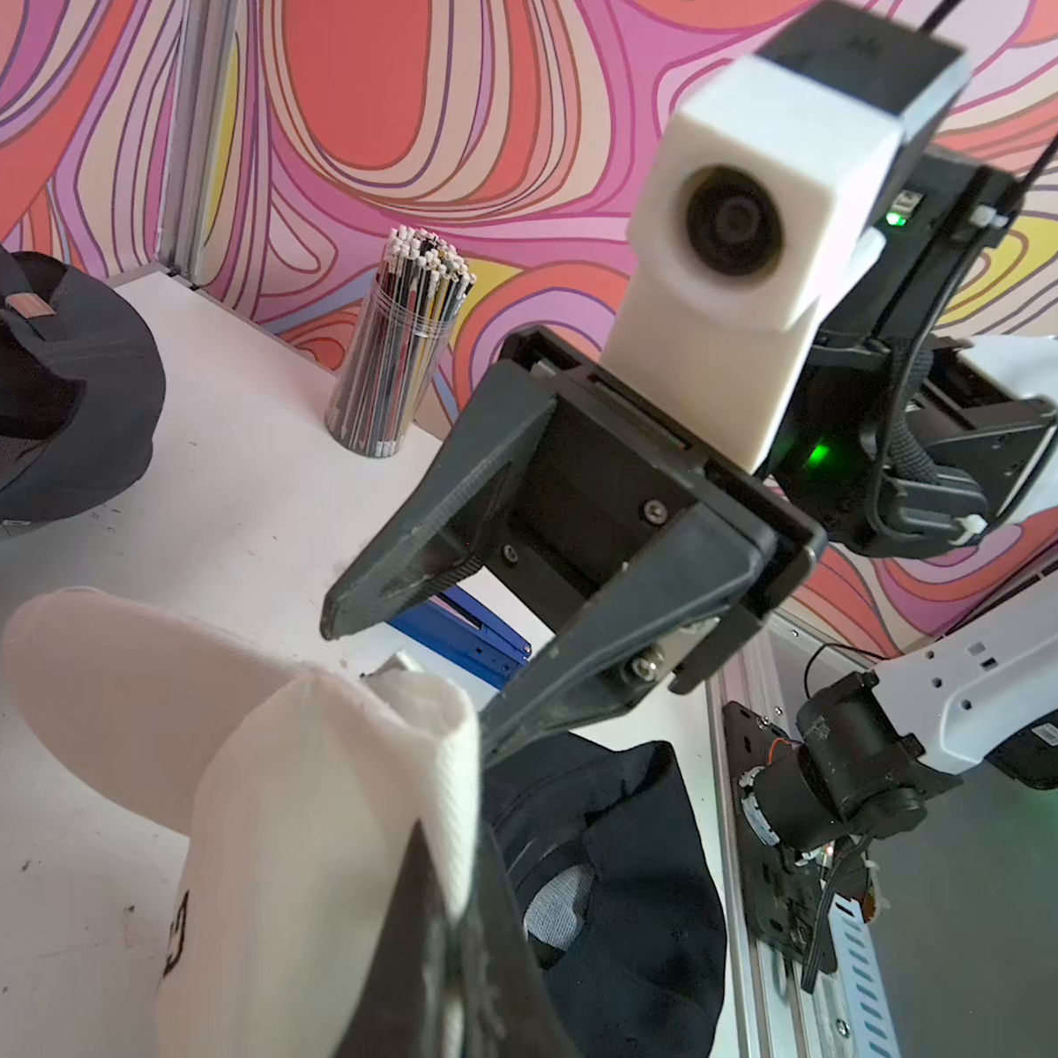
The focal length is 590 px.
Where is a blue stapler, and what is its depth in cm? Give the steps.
Pixel: (455, 626)
Edge pixels: (447, 659), (480, 603)
Size in pixels = √((480 − 447)² + (659 − 603)²) = 65 px
Real size ≈ 4.9 cm
Depth = focal length × real size ÷ size in pixels = 590 × 4.9 ÷ 65 = 44.5 cm
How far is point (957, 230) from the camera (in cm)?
18.7
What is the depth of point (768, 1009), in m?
0.39
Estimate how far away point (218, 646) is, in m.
0.14
